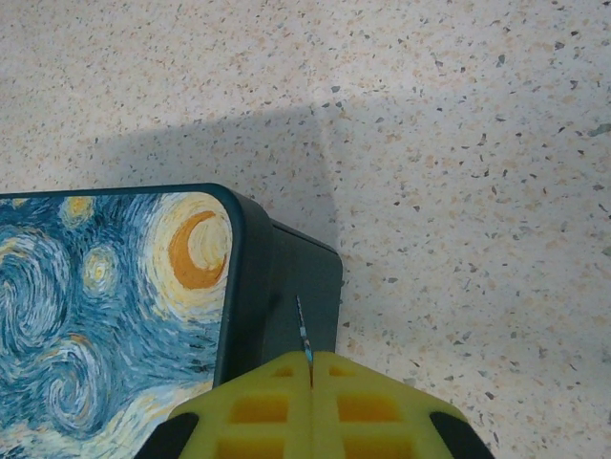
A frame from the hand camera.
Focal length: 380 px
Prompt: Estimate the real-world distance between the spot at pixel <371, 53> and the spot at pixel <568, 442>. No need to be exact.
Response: Around 0.17 meters.

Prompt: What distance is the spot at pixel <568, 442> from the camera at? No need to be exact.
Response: Its depth is about 0.12 meters.

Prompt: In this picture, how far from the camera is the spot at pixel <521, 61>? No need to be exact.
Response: The depth is 0.15 meters.

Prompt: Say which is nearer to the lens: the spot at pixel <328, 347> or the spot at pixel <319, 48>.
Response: That's the spot at pixel <328, 347>.

